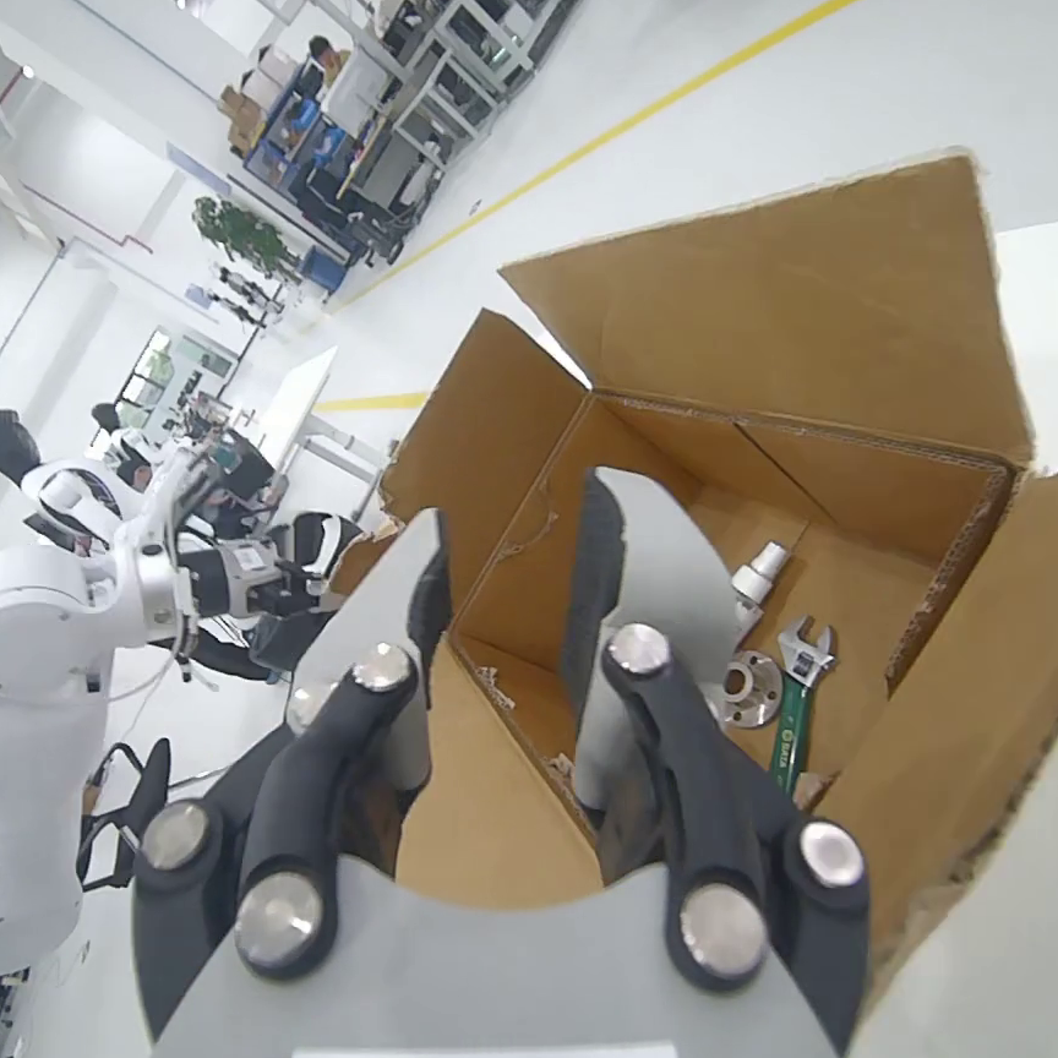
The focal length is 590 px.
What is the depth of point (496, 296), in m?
2.962
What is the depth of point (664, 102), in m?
2.401
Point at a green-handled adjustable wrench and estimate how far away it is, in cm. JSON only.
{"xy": [806, 659], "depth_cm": 39.3}
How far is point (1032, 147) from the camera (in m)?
1.060
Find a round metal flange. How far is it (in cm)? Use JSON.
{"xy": [751, 686], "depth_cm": 40.6}
